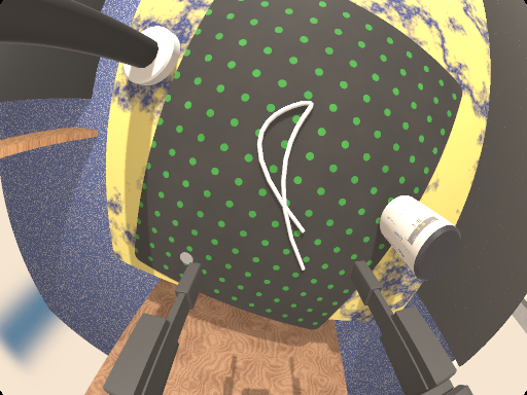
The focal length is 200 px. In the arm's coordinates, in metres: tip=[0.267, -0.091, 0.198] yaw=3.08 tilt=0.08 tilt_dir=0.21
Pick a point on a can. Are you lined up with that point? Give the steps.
Can: pixel (420, 237)
Going straight down, the gripper lands at: (280, 203)
Gap right in the image ≈ 0.153 m
Gap up in the image ≈ -0.002 m
Image right, in the arm's axes = (cos(yaw), sin(yaw)) = (cos(3.08), sin(3.08)) = (-0.998, 0.062)
Image up, in the arm's axes = (-sin(yaw), cos(yaw)) = (-0.062, -0.998)
Move = gap right * image right + gap up * image up = 0.153 * (-0.998, 0.062) + (-0.002) * (-0.062, -0.998) = (-0.153, 0.011) m
Target = tip + move = (0.267, -0.091) + (-0.153, 0.011) = (0.114, -0.080) m
Distance to move = sqrt((-0.153)^2 + 0.011^2) = 0.153 m
Lined up (within 0.02 m)? 0.153 >= 0.02, so no
